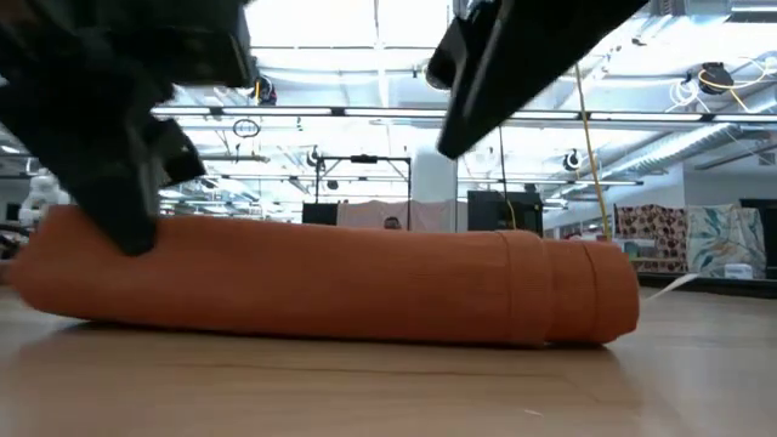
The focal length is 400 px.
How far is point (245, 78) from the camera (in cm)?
22.9
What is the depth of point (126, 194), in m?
0.17
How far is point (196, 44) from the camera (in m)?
0.21
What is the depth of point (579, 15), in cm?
14.2
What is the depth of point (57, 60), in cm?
15.9
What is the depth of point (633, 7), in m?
0.14
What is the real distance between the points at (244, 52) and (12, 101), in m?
0.10
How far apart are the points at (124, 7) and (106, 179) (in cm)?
8.1
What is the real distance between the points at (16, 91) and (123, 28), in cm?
5.3
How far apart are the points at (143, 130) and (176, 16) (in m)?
0.06
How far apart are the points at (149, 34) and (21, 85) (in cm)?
6.4
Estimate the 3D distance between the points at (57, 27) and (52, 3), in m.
0.03
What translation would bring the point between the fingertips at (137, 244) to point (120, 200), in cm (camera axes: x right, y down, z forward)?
-0.4, -1.9, -0.5
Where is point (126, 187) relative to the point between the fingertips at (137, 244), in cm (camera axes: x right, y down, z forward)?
-0.2, -2.5, -0.4
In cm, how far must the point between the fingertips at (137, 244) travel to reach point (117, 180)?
2.9
